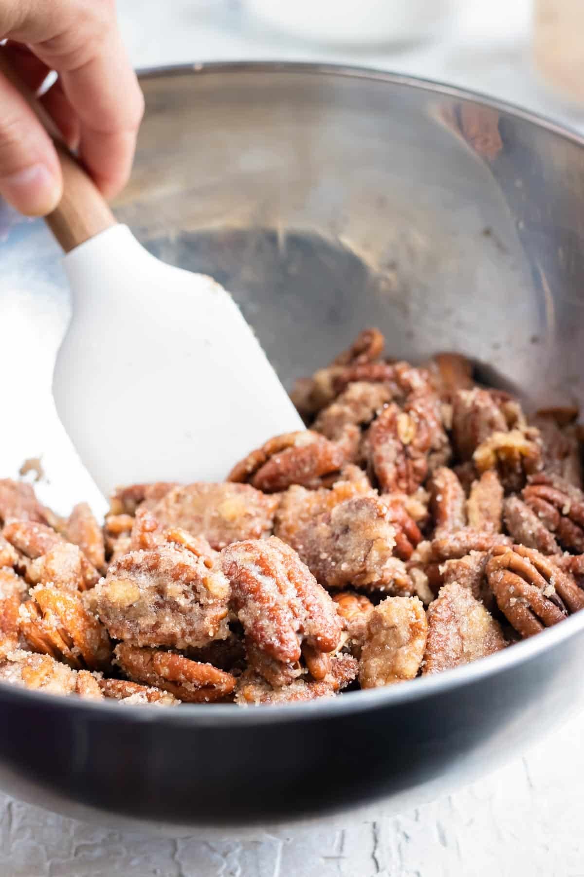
[INFO] the candied pecan at pixel <279, 600> z-depth (meters): 0.31
[INFO] the spatula head z-depth (meters): 0.39
[INFO] the wooden spatula handle at pixel <78, 206> z-depth (meters): 0.39
[INFO] the candied pecan at pixel <279, 600> grip opening (meters): 0.02
[INFO] grip width for the wooden spatula handle at pixel <78, 206> (meters): 0.02
[INFO] the spatula head grasp width (meters): 0.06
